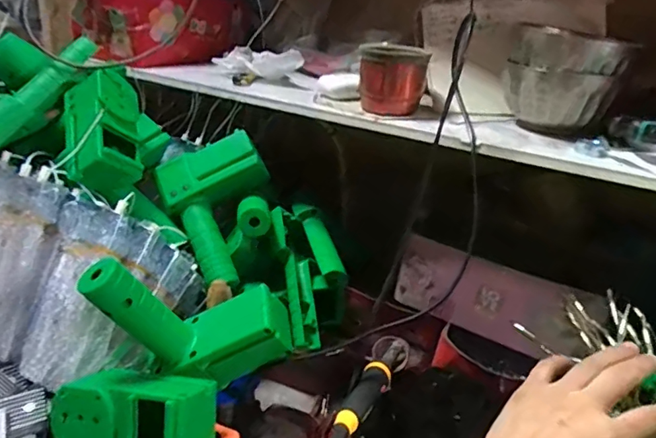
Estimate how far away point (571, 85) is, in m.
0.427
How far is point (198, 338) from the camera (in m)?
0.400
